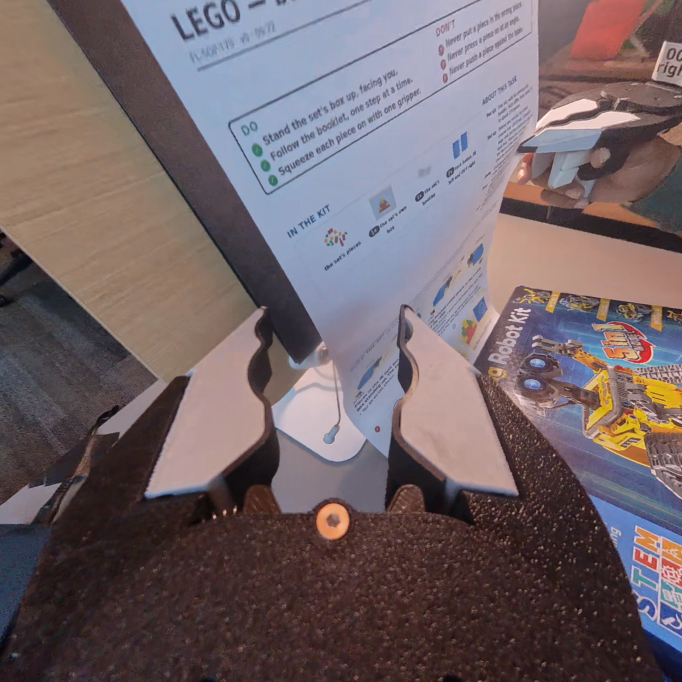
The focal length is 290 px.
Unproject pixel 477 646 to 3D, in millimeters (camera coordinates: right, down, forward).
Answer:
(19, 42, 39)

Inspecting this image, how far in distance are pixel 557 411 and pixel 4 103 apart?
1.196 ft

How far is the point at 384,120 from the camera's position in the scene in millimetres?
157

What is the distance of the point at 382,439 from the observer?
282mm

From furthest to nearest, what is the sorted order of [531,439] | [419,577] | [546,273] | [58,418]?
[58,418] → [546,273] → [531,439] → [419,577]

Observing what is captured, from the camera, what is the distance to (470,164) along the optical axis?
22.9 centimetres

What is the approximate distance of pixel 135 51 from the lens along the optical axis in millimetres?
109

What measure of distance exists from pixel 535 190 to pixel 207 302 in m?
0.690

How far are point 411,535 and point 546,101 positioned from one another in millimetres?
1540

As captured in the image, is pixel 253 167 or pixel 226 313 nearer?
pixel 253 167

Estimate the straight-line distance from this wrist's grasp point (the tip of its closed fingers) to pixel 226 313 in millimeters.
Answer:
62

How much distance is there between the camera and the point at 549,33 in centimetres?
230.1

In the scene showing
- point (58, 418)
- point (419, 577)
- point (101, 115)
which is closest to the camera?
point (419, 577)

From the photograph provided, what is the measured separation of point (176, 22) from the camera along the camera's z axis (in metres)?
0.099

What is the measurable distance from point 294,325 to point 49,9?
147 mm

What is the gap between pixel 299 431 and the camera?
0.324 m

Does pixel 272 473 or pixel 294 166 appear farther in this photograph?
pixel 294 166

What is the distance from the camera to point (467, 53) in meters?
0.185

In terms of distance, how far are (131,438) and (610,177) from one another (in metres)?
0.479

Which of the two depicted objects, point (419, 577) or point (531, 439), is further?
point (531, 439)

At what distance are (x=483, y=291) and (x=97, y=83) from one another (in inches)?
14.46

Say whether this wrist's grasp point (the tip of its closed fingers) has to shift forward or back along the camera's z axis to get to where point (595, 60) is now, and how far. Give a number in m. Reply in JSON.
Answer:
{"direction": "forward", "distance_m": 1.883}

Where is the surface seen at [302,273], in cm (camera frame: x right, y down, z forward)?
(-2.0, -3.6, 15.2)

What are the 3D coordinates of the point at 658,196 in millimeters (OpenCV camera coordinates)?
(361, -163, 325)

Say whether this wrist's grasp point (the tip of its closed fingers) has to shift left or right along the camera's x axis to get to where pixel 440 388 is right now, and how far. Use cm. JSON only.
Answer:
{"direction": "right", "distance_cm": 3.1}

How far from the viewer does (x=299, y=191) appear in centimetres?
13.7

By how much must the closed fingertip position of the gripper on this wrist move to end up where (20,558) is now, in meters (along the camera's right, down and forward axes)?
(-0.265, 0.195, 0.084)
